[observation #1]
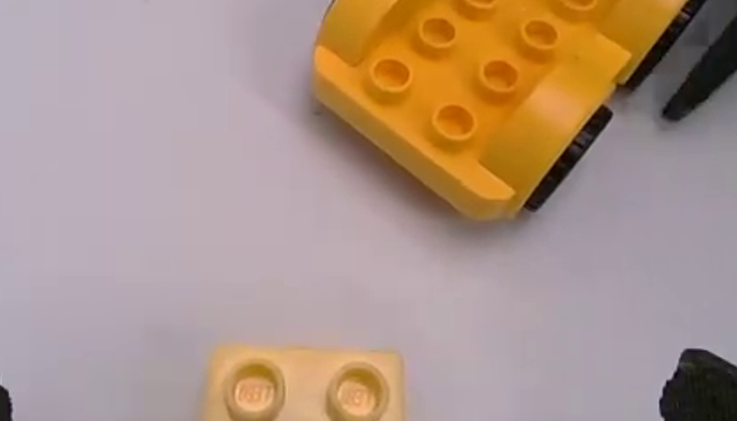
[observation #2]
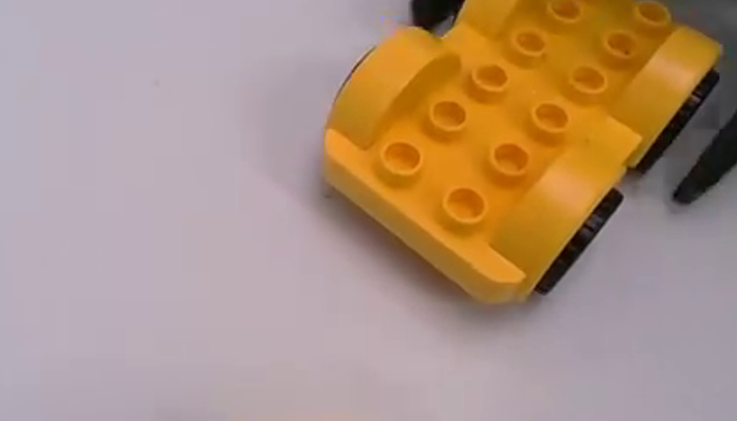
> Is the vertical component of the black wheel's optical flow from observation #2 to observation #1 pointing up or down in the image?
up
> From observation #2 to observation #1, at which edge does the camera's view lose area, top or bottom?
top
